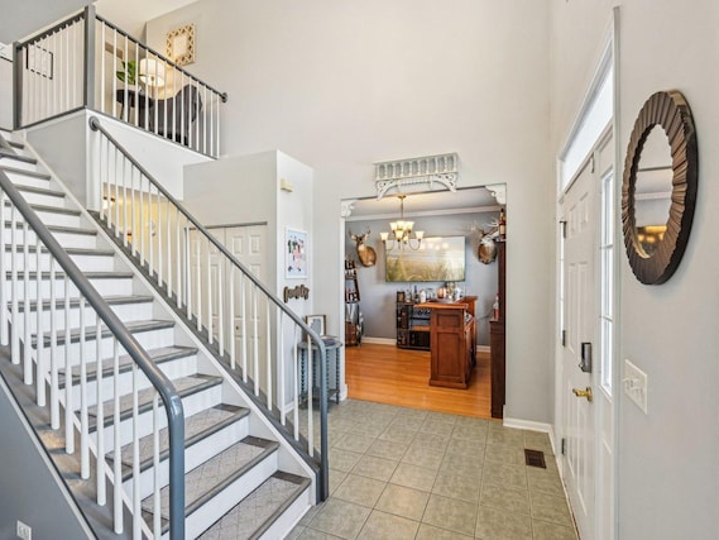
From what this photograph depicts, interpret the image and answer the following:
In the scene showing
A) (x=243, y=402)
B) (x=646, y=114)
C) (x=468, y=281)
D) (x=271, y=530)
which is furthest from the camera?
(x=468, y=281)

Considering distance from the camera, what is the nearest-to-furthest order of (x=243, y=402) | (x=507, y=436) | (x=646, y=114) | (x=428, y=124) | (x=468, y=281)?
(x=646, y=114), (x=243, y=402), (x=507, y=436), (x=428, y=124), (x=468, y=281)

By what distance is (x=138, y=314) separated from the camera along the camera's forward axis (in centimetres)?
266

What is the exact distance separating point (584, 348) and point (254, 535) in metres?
1.96

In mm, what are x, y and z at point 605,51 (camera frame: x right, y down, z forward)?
(971, -864, 1410)

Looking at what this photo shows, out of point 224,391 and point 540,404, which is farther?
point 540,404

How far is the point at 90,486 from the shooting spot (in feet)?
4.57

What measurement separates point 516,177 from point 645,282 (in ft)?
8.97

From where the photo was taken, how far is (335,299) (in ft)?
13.8

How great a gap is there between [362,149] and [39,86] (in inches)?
157

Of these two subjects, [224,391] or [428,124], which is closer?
[224,391]

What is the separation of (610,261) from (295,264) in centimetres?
301

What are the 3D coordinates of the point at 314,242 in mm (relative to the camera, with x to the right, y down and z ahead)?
(-560, -339, 4265)

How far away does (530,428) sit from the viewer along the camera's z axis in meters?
3.39

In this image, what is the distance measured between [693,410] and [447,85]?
3.73 meters

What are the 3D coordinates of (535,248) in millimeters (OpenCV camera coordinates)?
(1673, -205, 3394)

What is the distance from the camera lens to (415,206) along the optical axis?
20.6ft

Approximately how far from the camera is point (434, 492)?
2.41 metres

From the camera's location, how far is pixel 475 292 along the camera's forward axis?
672 cm

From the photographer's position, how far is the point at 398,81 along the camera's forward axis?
3.94m

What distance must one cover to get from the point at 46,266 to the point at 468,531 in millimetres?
3270

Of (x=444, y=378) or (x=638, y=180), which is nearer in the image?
(x=638, y=180)

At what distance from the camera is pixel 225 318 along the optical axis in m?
4.01
